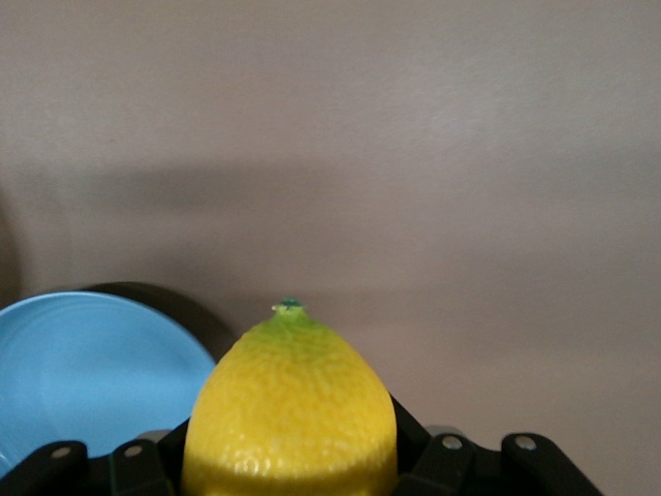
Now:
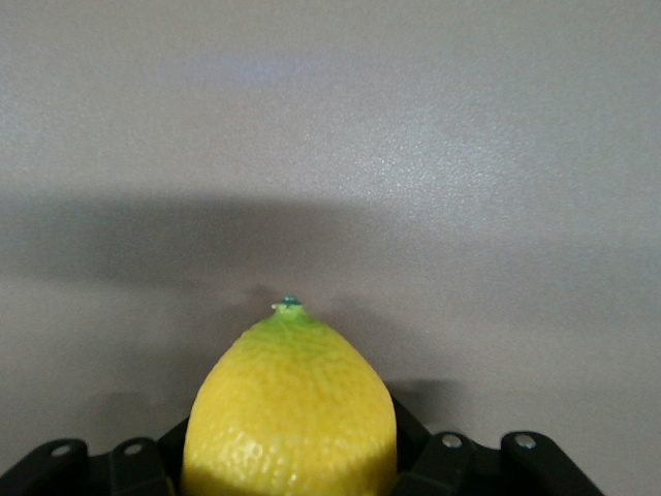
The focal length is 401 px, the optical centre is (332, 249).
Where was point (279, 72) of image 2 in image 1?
[626, 190]
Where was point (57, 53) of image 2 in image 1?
[521, 196]
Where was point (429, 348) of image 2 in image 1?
out of view
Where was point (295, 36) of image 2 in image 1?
[635, 171]
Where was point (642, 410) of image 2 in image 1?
out of view
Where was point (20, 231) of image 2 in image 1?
[500, 281]
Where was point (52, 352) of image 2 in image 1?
[512, 334]
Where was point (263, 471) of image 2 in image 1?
moved
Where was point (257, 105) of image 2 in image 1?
[615, 207]
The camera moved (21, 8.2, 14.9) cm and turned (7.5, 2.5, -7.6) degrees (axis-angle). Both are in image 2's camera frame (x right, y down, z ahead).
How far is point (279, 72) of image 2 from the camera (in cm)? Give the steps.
In image 1: (626, 190)
Lens distortion: small
With the camera's turn undone = (626, 190) rotated by (-7.5, -2.5, 7.6) degrees = (600, 281)
Shift in x = 600 − 279 = 321 px
Pixels from centre = 600 − 332 = 268 px
Depth = (focal length × move right − pixels from centre × move ahead) ÷ shift = (401 × 21 − 268 × 14.9) ÷ 321 = (8421 − 3993.2) ÷ 321 = 4427.8 ÷ 321 = 13.8 cm
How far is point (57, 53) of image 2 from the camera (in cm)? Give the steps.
In image 1: (521, 196)
Lens distortion: small
With the camera's turn undone = (521, 196) rotated by (-7.5, -2.5, 7.6) degrees = (501, 273)
Shift in x = 501 − 57 = 444 px
Pixels from centre = 501 − 332 = 169 px
Depth = (focal length × move right − pixels from centre × move ahead) ÷ shift = (401 × 21 − 169 × 14.9) ÷ 444 = (8421 − 2518.1) ÷ 444 = 5902.9 ÷ 444 = 13.3 cm
